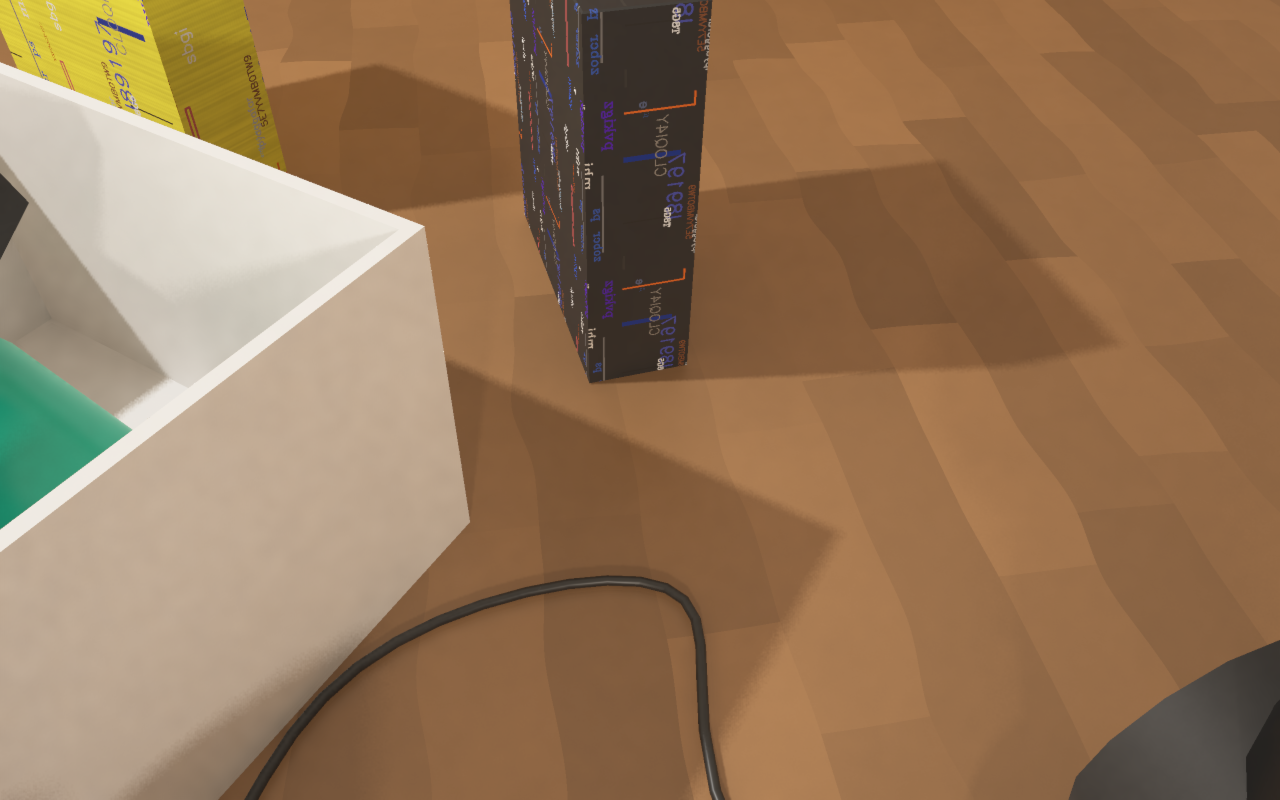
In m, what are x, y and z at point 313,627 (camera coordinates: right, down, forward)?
(-0.129, 0.090, 0.403)

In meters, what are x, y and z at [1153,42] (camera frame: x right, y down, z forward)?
(0.444, -0.309, 0.879)

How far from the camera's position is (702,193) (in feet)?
2.28

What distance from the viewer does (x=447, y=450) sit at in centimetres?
44.4

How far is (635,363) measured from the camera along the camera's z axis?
0.56 m

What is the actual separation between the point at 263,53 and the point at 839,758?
0.72m

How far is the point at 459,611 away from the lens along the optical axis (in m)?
0.45

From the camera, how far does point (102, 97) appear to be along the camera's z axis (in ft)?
2.07

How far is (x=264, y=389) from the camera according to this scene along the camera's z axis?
0.33m

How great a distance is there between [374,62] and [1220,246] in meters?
0.64

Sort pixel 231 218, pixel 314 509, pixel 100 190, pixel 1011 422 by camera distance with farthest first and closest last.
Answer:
pixel 1011 422
pixel 100 190
pixel 231 218
pixel 314 509

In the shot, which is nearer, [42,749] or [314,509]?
[42,749]

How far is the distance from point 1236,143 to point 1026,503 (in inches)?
17.10

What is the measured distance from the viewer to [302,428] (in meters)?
0.35

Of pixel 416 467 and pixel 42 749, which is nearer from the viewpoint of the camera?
pixel 42 749

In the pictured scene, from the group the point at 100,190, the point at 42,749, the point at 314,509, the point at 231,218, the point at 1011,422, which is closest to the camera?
the point at 42,749

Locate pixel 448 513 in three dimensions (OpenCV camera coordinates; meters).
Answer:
(-0.088, 0.052, 0.466)

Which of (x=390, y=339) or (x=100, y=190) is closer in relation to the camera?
(x=390, y=339)

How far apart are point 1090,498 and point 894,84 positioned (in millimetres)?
432

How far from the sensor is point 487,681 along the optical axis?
0.43 meters

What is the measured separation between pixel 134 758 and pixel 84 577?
0.08 m

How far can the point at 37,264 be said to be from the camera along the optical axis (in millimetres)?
549

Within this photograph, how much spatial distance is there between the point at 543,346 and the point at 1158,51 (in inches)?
24.92
